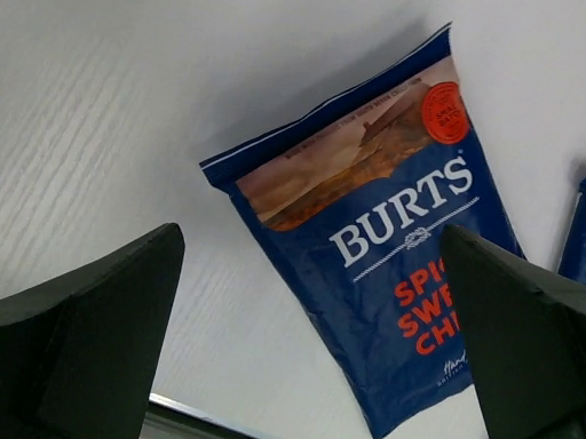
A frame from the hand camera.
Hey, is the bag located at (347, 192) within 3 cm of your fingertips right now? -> No.
